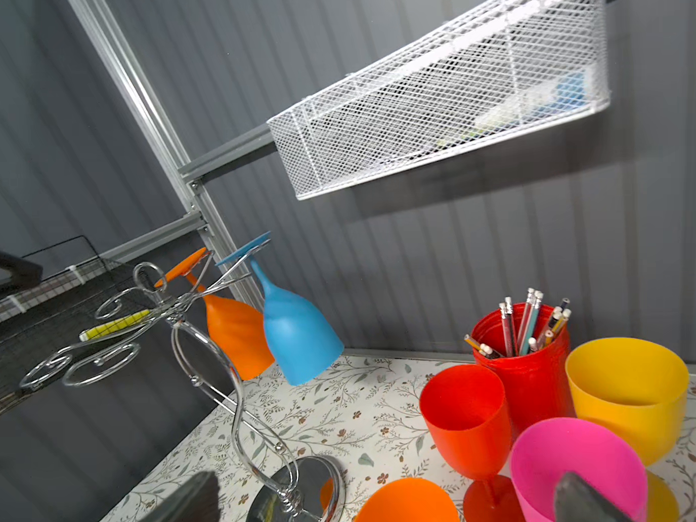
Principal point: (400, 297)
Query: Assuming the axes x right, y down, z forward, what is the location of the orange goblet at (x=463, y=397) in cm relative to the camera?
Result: 8.3, 10.3, 36.9
